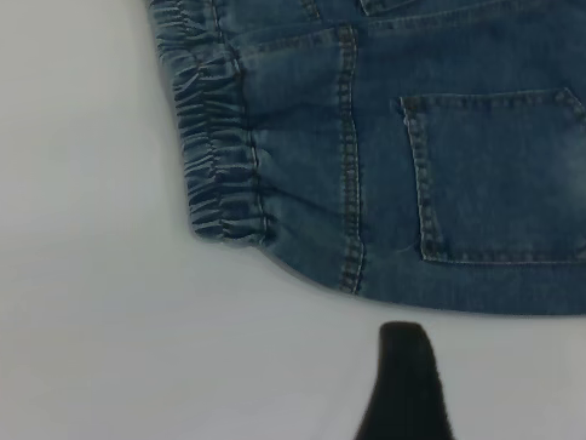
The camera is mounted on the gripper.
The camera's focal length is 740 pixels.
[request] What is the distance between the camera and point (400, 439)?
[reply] 3.6 inches
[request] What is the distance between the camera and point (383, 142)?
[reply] 17.7 inches
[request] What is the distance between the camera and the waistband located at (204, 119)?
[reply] 17.6 inches
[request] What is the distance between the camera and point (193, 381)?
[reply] 15.7 inches
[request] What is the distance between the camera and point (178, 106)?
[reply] 17.7 inches
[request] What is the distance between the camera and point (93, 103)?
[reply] 18.0 inches
